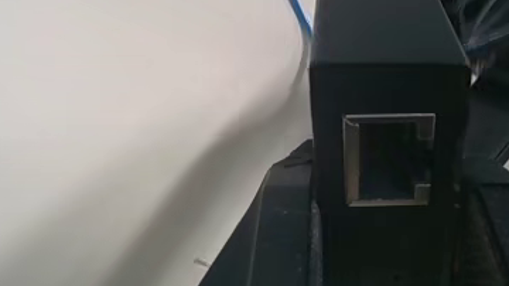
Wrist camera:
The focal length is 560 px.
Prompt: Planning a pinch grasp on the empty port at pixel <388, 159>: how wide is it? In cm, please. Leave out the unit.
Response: 1.2

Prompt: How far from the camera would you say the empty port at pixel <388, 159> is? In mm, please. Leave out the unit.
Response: 74

